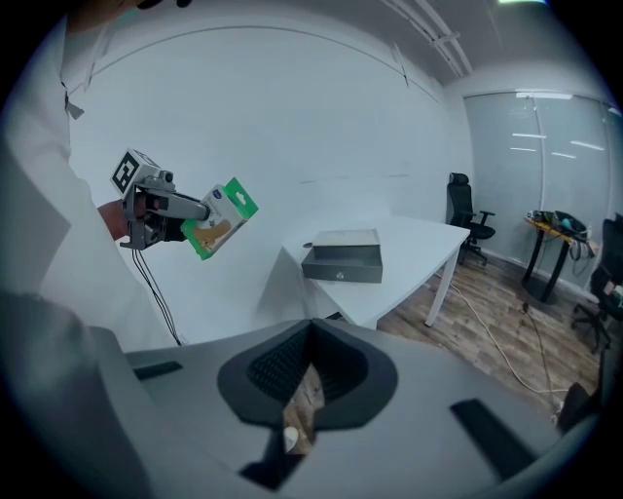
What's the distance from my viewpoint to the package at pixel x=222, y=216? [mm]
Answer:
193
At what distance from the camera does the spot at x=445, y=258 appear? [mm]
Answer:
430
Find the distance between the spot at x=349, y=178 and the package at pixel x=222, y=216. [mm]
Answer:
831
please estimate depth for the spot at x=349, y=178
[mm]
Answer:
838
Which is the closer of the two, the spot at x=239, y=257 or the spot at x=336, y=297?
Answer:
spot at x=336, y=297
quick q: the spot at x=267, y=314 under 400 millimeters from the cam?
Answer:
No
